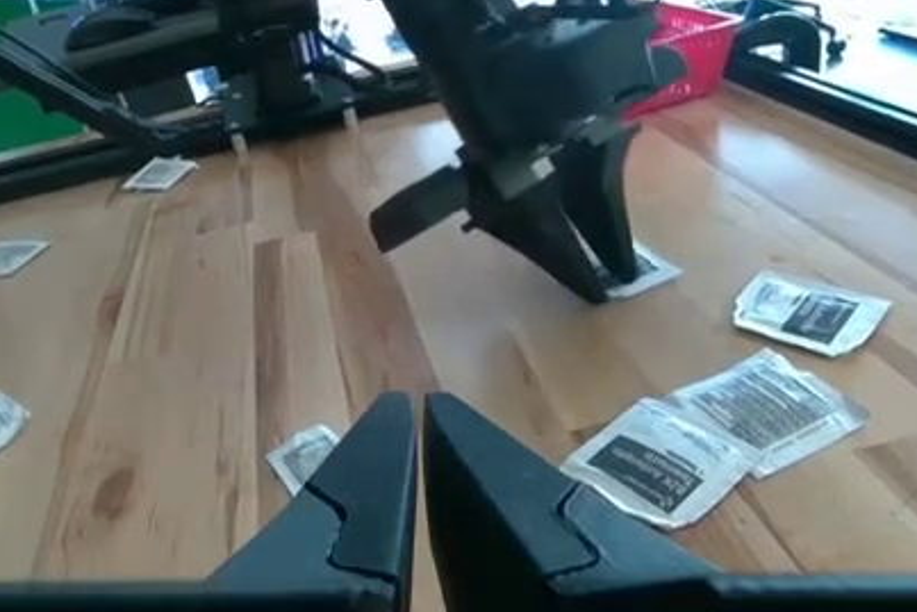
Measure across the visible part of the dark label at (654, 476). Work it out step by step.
Physical size ~ 3.4 cm
Opposite edges: (605, 445), (686, 496)
Size in the image = sqrt((686 - 605)**2 + (496 - 445)**2) = 96 px
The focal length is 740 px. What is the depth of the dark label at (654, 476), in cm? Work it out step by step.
Distance = focal length * physical size / size in the image = 740 * 3.4 / 96 = 26.2 cm
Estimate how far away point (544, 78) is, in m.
0.318
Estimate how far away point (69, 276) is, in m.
0.530
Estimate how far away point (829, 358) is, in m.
0.310
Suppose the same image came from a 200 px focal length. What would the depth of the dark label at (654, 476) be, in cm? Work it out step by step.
Distance = focal length * physical size / size in the image = 200 * 3.4 / 96 = 7.1 cm
